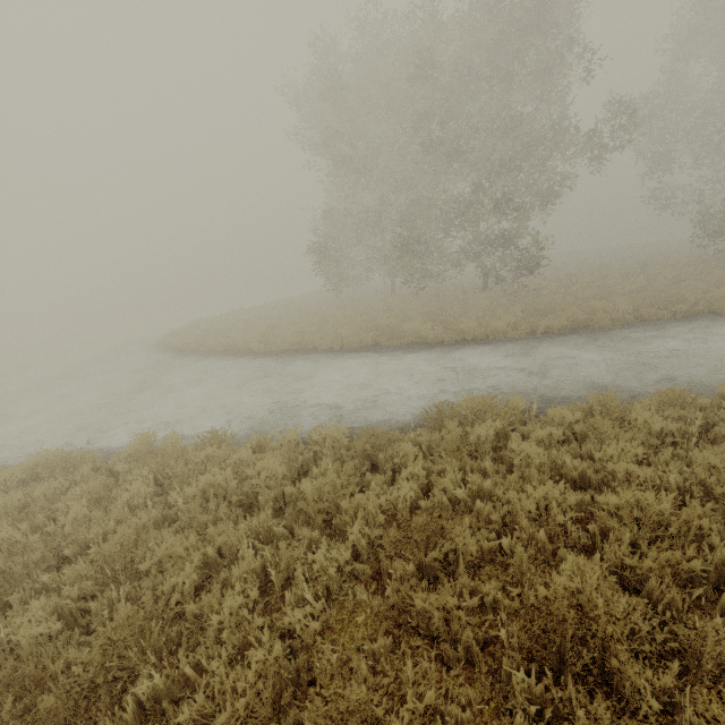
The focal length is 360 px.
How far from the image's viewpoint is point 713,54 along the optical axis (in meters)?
21.4

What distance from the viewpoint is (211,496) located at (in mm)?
4965

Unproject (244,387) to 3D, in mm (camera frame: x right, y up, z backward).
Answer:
(-3850, -829, -11789)

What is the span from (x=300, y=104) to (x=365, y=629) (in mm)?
26446

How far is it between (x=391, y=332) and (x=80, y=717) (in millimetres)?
12595

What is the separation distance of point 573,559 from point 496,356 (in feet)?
28.1

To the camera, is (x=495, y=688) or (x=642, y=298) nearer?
(x=495, y=688)

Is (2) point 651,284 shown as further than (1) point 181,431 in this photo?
Yes

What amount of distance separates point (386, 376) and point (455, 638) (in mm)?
8020

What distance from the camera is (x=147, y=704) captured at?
2877 mm

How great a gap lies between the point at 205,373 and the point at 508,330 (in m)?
11.5

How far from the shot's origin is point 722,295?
12.4 m

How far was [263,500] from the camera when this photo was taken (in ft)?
16.9

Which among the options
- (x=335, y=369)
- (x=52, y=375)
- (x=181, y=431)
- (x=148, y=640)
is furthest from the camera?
(x=52, y=375)

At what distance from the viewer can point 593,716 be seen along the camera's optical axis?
2.27 m

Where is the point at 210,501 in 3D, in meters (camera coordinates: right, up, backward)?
(-2.18, -1.98, -5.18)

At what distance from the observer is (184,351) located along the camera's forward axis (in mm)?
18812

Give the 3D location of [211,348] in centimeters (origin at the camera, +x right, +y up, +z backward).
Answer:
(-768, 72, -1841)

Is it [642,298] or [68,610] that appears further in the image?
[642,298]

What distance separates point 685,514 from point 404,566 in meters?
2.78

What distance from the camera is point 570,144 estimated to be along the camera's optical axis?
17219 mm

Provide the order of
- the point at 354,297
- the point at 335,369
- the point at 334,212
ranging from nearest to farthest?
the point at 335,369 < the point at 334,212 < the point at 354,297
